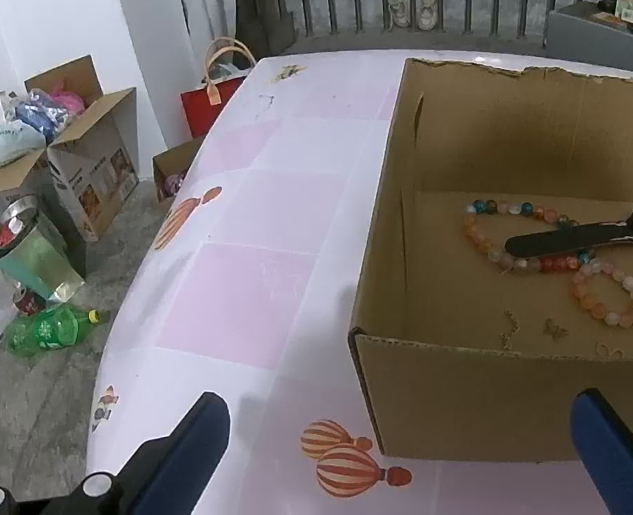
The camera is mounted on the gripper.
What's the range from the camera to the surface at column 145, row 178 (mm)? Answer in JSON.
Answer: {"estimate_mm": 1385}
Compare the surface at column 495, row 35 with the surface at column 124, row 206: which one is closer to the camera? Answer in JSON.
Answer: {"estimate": "surface at column 124, row 206"}
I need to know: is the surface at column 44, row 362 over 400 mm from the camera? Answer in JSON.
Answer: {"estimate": true}
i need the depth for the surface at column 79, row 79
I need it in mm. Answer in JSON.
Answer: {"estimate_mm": 1124}
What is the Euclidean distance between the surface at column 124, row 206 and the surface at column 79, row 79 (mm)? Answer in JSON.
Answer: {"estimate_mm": 453}
